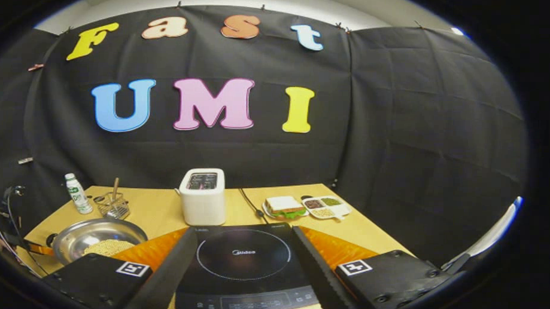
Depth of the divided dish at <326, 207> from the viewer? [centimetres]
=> 62.6 centimetres, roughly.
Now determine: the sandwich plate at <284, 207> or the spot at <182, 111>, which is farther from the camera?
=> I think the spot at <182, 111>.
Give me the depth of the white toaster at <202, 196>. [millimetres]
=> The white toaster at <202, 196> sits about 425 millimetres away.
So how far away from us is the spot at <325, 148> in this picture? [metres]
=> Around 1.012 metres.
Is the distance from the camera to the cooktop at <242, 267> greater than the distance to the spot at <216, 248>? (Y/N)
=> N
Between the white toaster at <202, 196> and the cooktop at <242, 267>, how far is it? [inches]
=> Estimated: 9.1 inches.
